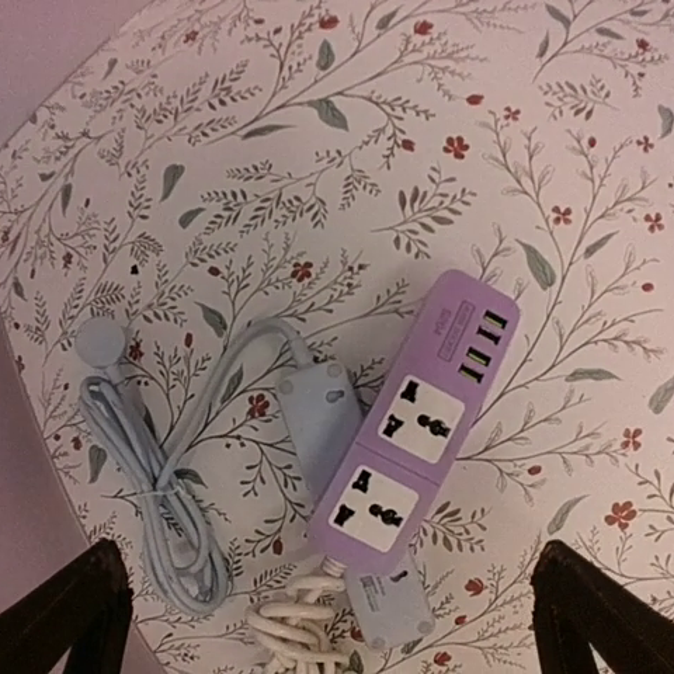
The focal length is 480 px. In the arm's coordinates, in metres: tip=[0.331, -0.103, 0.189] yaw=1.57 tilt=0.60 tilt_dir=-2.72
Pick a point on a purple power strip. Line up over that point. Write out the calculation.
Purple power strip: pixel (384, 487)
Where the gripper would land: (406, 469)
Gap right in the image ≈ -0.010 m
Gap up in the image ≈ -0.009 m
Image right, in the arm's axes = (cos(yaw), sin(yaw)) = (cos(1.57), sin(1.57)) = (0.001, 1.000)
Image up, in the arm's axes = (-sin(yaw), cos(yaw)) = (-1.000, 0.001)
Move = gap right · image right + gap up · image up = -0.010 · (0.001, 1.000) + (-0.009) · (-1.000, 0.001) = (0.009, -0.010) m
Goal = tip + move = (0.331, -0.103) + (0.009, -0.010) = (0.340, -0.113) m
Length of the move = √(0.009² + (-0.010)²) = 0.013 m
Lined up already (within 0.02 m)? 0.013 < 0.02, so yes
